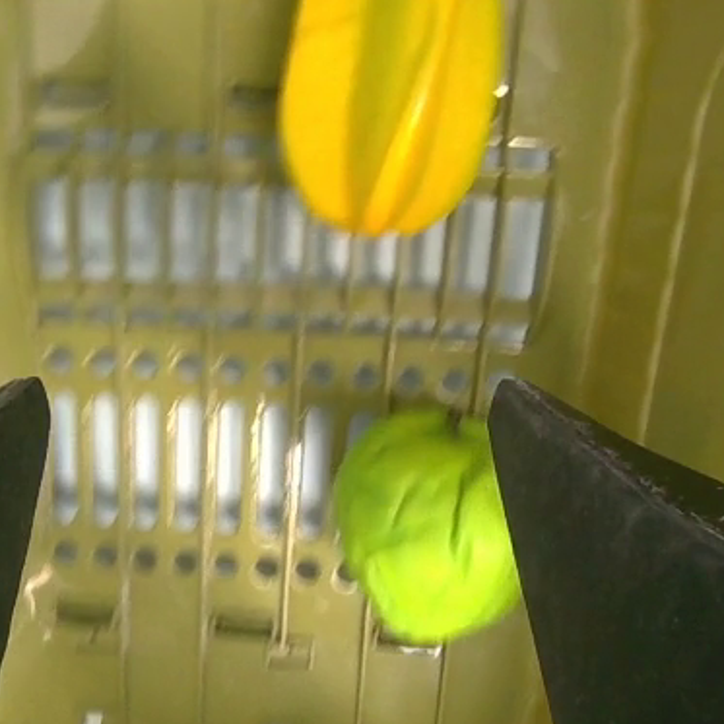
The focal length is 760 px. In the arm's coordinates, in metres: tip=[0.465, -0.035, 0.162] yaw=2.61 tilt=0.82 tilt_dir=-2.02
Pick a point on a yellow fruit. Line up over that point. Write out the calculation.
Yellow fruit: at (393, 78)
Spot straight below the gripper: (294, 434)
Offset right in the image ≈ 0.030 m
Offset up in the image ≈ 0.100 m
Image right, in the arm's axes = (cos(yaw), sin(yaw)) = (cos(2.61), sin(2.61)) = (-0.862, 0.507)
Image up, in the arm's axes = (-sin(yaw), cos(yaw)) = (-0.507, -0.862)
Move = offset right · image right + offset up · image up = 0.030 · (-0.862, 0.507) + 0.100 · (-0.507, -0.862) = (-0.077, -0.071) m
Target = tip + move = (0.465, -0.035) + (-0.077, -0.071) = (0.388, -0.106) m
Length of the move = √((-0.077)² + (-0.071)²) = 0.105 m
Lined up before the move (within 0.02 m)? 0.105 ≥ 0.02, so no
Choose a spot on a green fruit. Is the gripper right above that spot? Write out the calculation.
Green fruit: at (429, 521)
Spot straight below the gripper: (294, 434)
Offset right in the image ≈ 0.042 m
Offset up in the image ≈ -0.020 m
Image right, in the arm's axes = (cos(yaw), sin(yaw)) = (cos(2.61), sin(2.61)) = (-0.862, 0.507)
Image up, in the arm's axes = (-sin(yaw), cos(yaw)) = (-0.507, -0.862)
Move = offset right · image right + offset up · image up = 0.042 · (-0.862, 0.507) + (-0.020) · (-0.507, -0.862) = (-0.026, 0.039) m
Target = tip + move = (0.465, -0.035) + (-0.026, 0.039) = (0.439, 0.004) m
Length of the move = √((-0.026)² + 0.039²) = 0.047 m
Lined up (within 0.02 m)? 0.047 ≥ 0.02, so no
